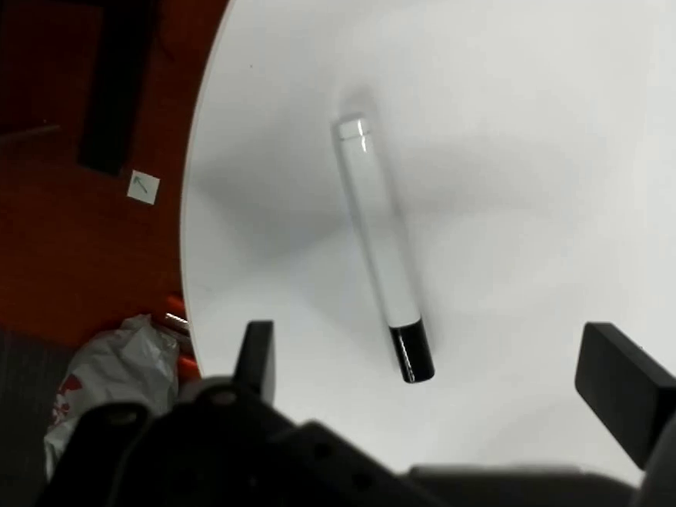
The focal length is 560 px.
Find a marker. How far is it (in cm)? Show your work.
Position in the image: (367, 187)
Opposite edges: (348, 120), (424, 380)
Size in pixels = √((424 − 348)² + (380 − 120)²) = 271 px
True size ≈ 13.3 cm
Distance = focal length × true size ÷ size in pixels = 560 × 13.3 ÷ 271 = 27.5 cm
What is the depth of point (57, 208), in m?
1.035
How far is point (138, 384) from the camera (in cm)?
105.3
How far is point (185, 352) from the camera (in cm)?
114.5
